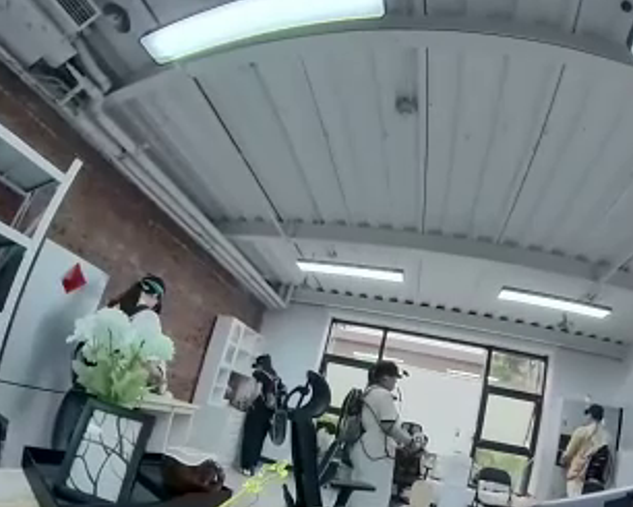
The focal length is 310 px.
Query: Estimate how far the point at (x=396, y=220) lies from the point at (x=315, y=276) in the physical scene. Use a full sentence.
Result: The estimated distance from the point at (x=396, y=220) to the point at (x=315, y=276) is 5.8 ft.
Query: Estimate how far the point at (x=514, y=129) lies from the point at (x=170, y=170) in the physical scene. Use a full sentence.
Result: The estimated distance from the point at (x=514, y=129) to the point at (x=170, y=170) is 9.8 ft.
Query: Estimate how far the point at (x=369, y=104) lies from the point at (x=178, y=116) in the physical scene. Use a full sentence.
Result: The estimated distance from the point at (x=369, y=104) to the point at (x=178, y=116) is 4.9 ft.
